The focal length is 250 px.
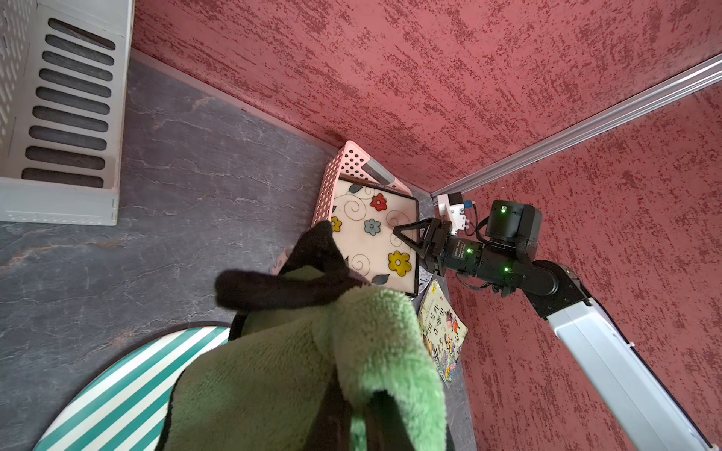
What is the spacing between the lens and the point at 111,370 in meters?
0.26

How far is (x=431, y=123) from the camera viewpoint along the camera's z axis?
582 millimetres

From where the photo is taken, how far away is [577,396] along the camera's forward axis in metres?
0.56

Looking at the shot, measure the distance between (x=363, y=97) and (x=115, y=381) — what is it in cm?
52.2

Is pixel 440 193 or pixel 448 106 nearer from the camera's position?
pixel 448 106

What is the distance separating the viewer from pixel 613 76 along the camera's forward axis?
0.50 meters

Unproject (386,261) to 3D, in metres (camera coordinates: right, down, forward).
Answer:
(0.055, 0.070, 0.494)

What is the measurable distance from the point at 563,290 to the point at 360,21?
1.471 ft

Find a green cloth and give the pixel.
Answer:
(312, 351)

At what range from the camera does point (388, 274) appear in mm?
483

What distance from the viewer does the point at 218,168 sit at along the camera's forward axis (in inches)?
15.62

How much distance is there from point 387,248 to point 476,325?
442mm

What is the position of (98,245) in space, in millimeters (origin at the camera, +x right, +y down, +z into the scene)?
(-288, 23, 281)

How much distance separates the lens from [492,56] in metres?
0.44

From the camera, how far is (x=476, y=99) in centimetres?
52.3

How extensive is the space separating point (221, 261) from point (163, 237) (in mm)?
75

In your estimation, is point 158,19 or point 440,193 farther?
point 440,193

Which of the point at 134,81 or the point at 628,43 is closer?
the point at 134,81
